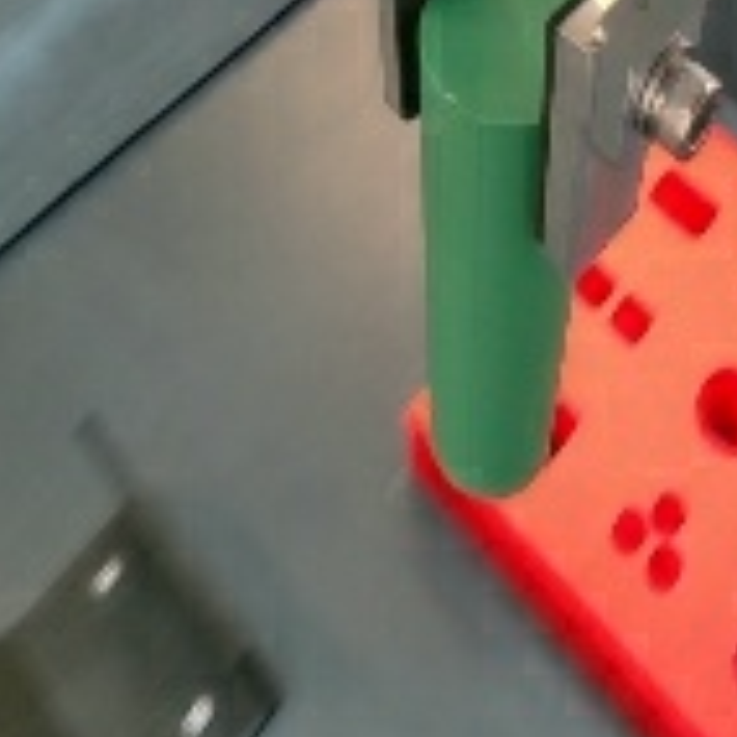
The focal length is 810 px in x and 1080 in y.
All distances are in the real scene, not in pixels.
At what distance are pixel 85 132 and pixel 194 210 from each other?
0.274 feet

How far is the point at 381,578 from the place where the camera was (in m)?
0.431

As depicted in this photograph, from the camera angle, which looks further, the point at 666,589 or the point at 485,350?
the point at 666,589

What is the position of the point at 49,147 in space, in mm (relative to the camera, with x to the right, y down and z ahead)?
(-203, -107, 540)

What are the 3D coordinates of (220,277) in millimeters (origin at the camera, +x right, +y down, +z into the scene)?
(-90, -43, 515)

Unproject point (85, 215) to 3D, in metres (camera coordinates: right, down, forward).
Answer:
(-0.180, -0.075, 0.543)

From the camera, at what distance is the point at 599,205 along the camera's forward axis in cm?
12.7

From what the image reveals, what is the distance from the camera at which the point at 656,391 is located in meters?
0.398

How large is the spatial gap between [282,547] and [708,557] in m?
0.217

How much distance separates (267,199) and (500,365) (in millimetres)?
387

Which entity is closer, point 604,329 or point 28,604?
point 604,329

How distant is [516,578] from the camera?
1.355ft

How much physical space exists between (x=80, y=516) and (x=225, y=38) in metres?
0.268

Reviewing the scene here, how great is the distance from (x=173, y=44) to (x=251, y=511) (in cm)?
26.2

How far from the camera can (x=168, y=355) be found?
497mm

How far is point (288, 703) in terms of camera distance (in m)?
0.413

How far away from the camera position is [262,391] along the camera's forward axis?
18.90 inches

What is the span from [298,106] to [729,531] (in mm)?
351

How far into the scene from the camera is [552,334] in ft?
0.550

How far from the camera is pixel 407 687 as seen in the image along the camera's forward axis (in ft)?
1.340

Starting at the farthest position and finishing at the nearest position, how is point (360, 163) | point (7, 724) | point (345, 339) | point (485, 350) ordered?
1. point (360, 163)
2. point (345, 339)
3. point (7, 724)
4. point (485, 350)

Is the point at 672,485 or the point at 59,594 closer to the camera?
the point at 672,485

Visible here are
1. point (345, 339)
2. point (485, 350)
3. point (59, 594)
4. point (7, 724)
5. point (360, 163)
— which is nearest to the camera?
point (485, 350)
